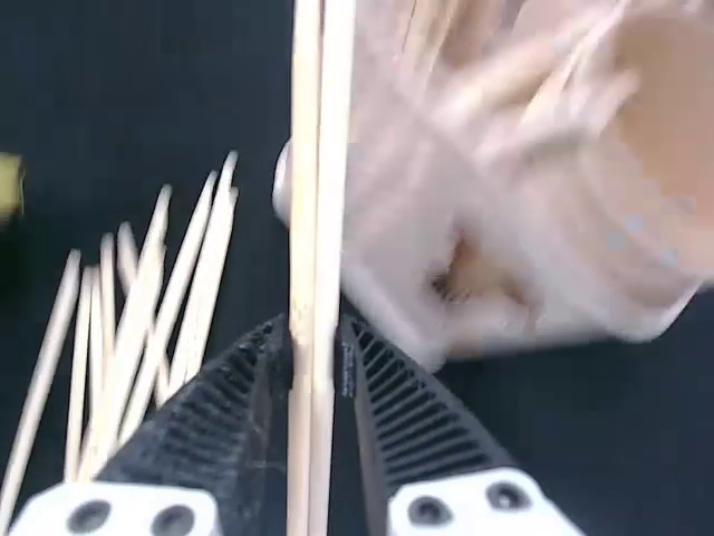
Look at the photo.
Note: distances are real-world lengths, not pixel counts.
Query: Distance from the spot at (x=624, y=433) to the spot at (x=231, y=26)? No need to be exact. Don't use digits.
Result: thirty-five centimetres
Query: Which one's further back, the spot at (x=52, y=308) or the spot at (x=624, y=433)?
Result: the spot at (x=624, y=433)
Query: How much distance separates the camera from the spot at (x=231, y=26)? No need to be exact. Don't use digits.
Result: thirty-one centimetres
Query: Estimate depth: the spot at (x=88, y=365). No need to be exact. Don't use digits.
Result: twenty-five centimetres
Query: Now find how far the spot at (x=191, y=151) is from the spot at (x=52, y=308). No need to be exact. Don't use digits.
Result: eleven centimetres
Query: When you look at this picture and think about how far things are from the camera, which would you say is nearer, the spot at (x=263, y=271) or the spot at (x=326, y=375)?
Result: the spot at (x=326, y=375)
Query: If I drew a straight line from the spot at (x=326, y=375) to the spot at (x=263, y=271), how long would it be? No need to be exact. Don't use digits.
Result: fifteen centimetres
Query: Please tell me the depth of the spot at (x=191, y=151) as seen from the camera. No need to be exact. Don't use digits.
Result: twenty-eight centimetres
